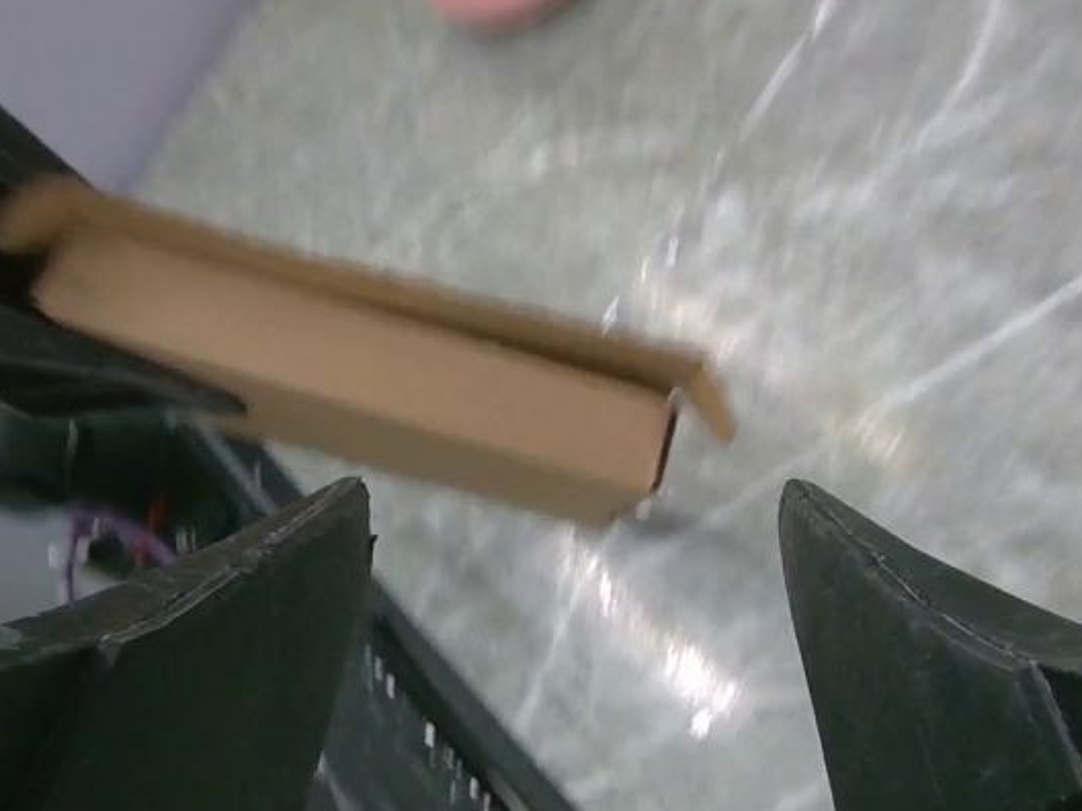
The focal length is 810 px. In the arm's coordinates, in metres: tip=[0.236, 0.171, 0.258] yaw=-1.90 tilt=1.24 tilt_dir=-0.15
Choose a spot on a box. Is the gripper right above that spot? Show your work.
Box: at (537, 412)
Going straight down, the gripper lands at: (846, 599)
Offset right in the image ≈ -0.056 m
Offset up in the image ≈ 0.046 m
Image right, in the arm's axes = (cos(yaw), sin(yaw)) = (cos(-1.90), sin(-1.90)) = (-0.323, -0.946)
Image up, in the arm's axes = (-sin(yaw), cos(yaw)) = (0.946, -0.323)
Move = offset right * image right + offset up * image up = -0.056 * (-0.323, -0.946) + 0.046 * (0.946, -0.323) = (0.062, 0.038) m
Goal = tip + move = (0.236, 0.171) + (0.062, 0.038) = (0.298, 0.209) m
Length of the move = sqrt(0.062^2 + 0.038^2) = 0.073 m
Lined up (within 0.02 m)? 0.073 >= 0.02, so no
